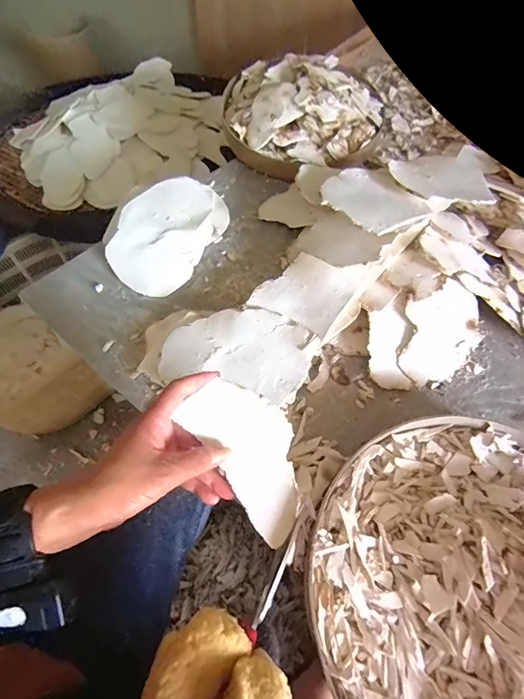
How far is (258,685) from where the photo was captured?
8.44 inches

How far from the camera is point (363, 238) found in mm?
476

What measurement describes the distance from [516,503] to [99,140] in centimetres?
120.3

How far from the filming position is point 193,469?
0.970ft

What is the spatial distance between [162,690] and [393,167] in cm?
62.3

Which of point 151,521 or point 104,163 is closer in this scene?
point 151,521

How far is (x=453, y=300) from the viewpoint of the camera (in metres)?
0.465

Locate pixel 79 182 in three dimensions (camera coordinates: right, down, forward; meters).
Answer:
(-0.497, -0.455, 1.029)

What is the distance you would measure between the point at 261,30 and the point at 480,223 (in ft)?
4.386

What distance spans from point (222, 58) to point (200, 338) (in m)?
1.479

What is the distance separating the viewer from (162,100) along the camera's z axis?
3.548 feet

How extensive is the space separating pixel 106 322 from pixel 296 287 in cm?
25.8

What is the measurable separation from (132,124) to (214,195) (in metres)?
0.605

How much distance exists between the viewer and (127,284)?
1.757ft

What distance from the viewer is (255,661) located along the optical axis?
0.224m

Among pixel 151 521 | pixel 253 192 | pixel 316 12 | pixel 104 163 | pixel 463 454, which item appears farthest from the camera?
pixel 316 12

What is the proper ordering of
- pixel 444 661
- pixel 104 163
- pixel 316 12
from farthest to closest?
pixel 316 12 > pixel 104 163 > pixel 444 661

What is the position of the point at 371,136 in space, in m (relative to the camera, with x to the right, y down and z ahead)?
(0.193, -0.373, 0.663)

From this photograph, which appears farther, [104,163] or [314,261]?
[104,163]

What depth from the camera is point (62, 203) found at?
1.027 m

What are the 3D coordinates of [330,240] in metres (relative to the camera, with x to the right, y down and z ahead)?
(0.089, -0.141, 0.488)

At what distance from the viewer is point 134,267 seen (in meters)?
0.543

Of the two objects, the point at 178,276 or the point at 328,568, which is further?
the point at 178,276
